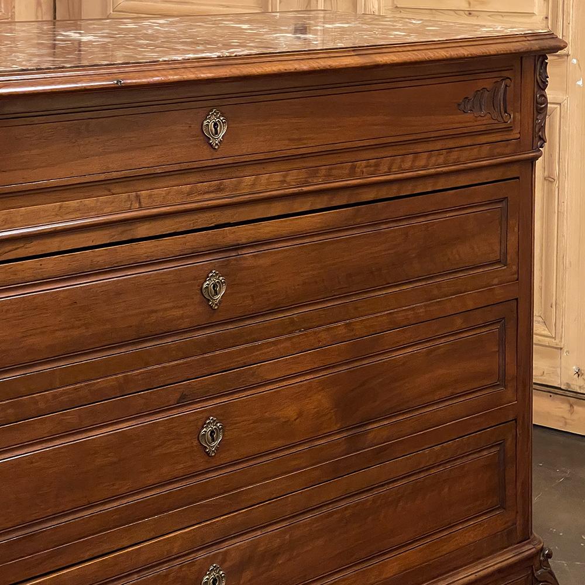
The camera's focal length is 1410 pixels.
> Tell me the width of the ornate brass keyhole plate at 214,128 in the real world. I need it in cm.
3.9 centimeters.
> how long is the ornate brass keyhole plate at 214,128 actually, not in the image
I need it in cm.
6.2 centimeters.
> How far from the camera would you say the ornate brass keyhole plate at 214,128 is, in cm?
221.2 centimeters.
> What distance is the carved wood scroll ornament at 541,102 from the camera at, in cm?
257.3 centimeters.
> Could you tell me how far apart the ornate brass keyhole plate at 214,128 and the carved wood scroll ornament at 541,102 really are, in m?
0.685 meters.
